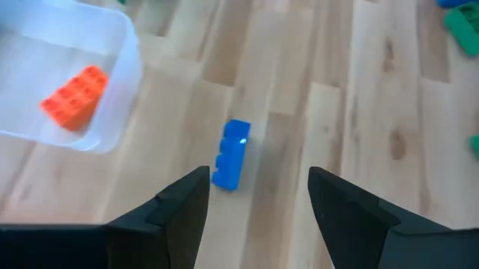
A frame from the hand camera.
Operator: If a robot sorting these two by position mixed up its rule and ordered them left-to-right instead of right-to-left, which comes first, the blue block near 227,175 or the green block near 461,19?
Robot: the blue block
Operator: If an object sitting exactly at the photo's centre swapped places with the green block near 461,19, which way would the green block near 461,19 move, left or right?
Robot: left
